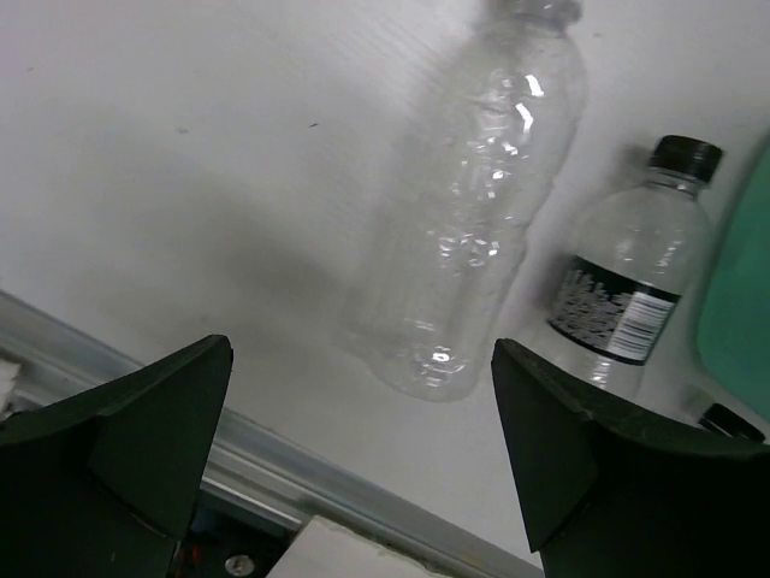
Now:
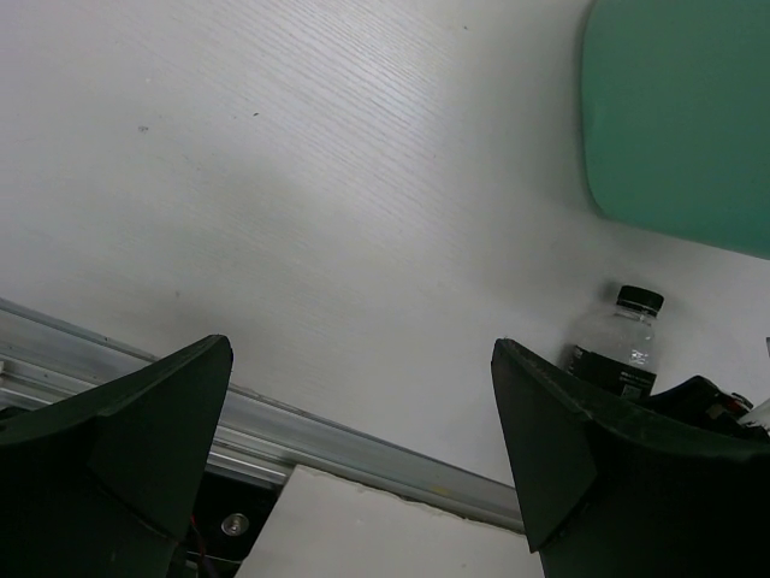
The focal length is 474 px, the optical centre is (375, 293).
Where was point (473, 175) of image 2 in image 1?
[572, 219]
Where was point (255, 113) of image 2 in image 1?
[311, 121]
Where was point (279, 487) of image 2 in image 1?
[292, 534]
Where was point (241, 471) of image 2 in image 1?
[255, 506]
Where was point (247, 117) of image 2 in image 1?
[301, 125]
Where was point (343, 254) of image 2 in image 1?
[396, 295]
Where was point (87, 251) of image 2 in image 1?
[112, 259]
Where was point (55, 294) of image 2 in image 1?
[77, 300]
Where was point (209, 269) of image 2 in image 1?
[242, 293]
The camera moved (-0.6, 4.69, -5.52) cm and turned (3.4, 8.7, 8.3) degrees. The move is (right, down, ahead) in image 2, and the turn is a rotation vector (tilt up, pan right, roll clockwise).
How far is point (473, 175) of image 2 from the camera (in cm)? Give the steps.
Match in image 1: (572, 219)
Lens distortion: small
Corrected for the turn = (572, 219) rotated by (-3.4, -8.7, -8.3) degrees = (481, 229)
Parallax in y = 229 - 175 = 54 px
Pixels from centre = 229 - 293 = -64 px
Depth = (focal length * move down - pixels from centre * move ahead) / parallax = (474 * 4.69 - (-64) * (-5.52)) / 54 = (2223.06 - 353.28) / 54 = 1869.78 / 54 = 34.6 cm
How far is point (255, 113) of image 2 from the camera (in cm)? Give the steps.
Match in image 1: (311, 121)
Lens distortion: small
Corrected for the turn = (311, 121) rotated by (-3.4, -8.7, -8.3) degrees = (215, 163)
Parallax in y = 163 - 113 = 50 px
Pixels from centre = 163 - 293 = -130 px
Depth = (focal length * move down - pixels from centre * move ahead) / parallax = (474 * 4.69 - (-130) * (-5.52)) / 50 = (2223.06 - 717.6) / 50 = 1505.46 / 50 = 30.1 cm
